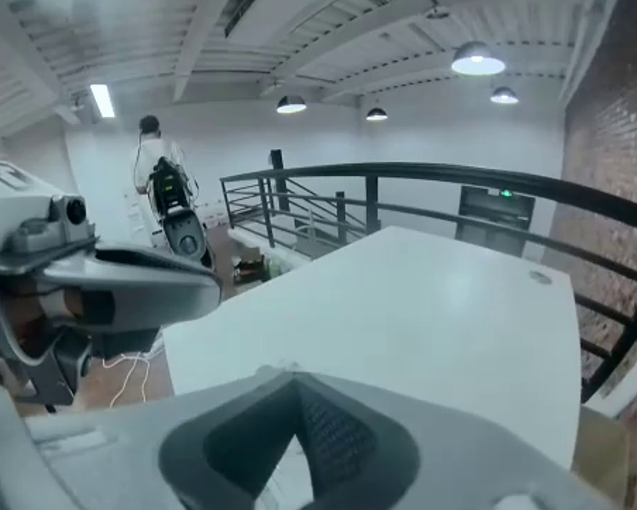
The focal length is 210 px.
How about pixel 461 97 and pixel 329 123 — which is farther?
pixel 329 123

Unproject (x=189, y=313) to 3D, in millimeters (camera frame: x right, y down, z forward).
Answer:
(-71, 32, 103)

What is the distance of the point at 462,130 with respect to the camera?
443.5 cm

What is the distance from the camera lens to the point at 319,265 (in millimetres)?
550

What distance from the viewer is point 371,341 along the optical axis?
1.009 ft

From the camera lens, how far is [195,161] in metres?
3.779

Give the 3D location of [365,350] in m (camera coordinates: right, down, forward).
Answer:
(0.071, 0.138, 0.293)

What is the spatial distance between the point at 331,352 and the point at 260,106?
18.071 ft

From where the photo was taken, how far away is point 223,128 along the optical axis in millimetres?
3951

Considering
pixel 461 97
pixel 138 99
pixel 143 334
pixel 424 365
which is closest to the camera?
pixel 143 334

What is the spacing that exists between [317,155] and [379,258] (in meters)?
5.774

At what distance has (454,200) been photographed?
5395 millimetres

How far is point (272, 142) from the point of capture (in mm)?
4737

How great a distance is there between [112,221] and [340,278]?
4.707 metres

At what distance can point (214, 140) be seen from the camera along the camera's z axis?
3.912 m

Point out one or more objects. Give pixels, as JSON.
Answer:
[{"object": "white strip", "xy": [283, 503]}]

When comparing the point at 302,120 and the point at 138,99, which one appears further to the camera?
the point at 302,120

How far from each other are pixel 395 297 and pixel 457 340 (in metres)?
0.140
